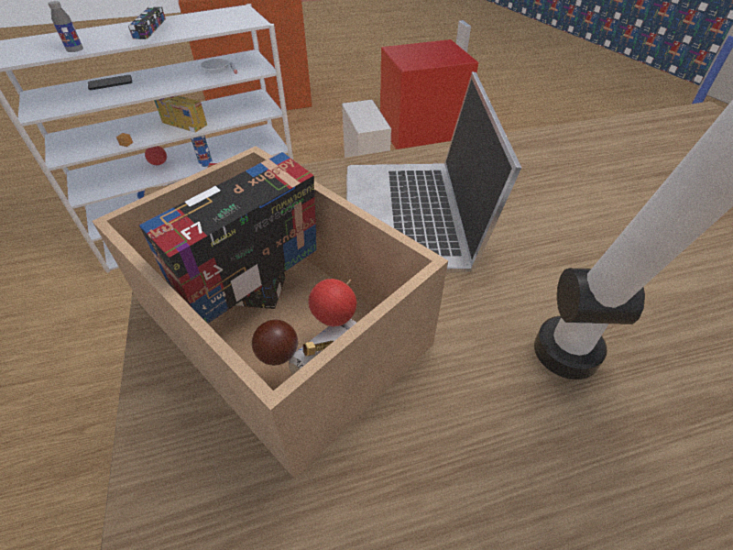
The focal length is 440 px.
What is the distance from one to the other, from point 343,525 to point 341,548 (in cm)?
2.2

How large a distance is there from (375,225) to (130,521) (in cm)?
43.5

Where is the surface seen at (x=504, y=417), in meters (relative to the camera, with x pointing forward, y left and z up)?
(0.559, -0.176, -0.182)

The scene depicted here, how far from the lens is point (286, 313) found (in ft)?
2.22

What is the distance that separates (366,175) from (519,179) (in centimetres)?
32.4

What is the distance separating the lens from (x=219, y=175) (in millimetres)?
661

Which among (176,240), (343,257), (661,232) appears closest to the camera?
(661,232)

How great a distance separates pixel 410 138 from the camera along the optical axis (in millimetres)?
2378

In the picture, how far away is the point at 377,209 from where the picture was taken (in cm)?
83.9

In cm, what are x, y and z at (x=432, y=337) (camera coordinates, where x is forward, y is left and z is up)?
(61.9, -9.4, -8.9)

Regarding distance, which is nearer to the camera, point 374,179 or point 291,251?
point 291,251

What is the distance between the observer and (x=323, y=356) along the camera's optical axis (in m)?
0.42

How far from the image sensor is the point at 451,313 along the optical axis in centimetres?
67.6

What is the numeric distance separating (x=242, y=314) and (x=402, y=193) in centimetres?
39.8

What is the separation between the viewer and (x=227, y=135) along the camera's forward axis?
1.92 meters

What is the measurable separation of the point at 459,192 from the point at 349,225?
311mm

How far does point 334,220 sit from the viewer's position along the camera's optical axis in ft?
2.04

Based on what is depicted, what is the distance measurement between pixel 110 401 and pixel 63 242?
920 mm

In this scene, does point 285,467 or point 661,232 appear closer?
point 661,232

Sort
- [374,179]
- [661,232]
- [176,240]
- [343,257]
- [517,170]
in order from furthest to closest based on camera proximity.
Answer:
[374,179] > [343,257] > [517,170] > [176,240] > [661,232]

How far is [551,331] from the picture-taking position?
1.997 ft

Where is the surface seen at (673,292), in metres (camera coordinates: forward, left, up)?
(0.703, -0.493, -0.029)
